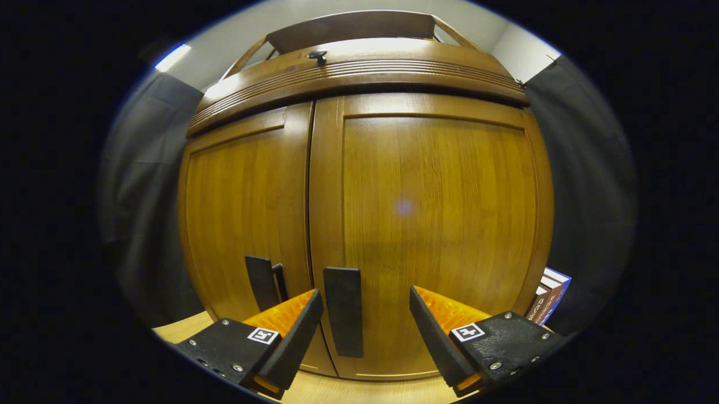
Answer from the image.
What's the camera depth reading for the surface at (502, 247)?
roughly 139 millimetres
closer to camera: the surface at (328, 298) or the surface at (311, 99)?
the surface at (328, 298)
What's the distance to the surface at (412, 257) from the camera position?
roughly 159 millimetres
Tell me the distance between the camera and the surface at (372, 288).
roughly 164 millimetres
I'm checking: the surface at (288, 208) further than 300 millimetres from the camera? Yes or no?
no
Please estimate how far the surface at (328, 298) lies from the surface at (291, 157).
roughly 168 millimetres
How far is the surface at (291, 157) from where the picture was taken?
roughly 184 millimetres
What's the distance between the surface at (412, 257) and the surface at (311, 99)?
roughly 234 millimetres
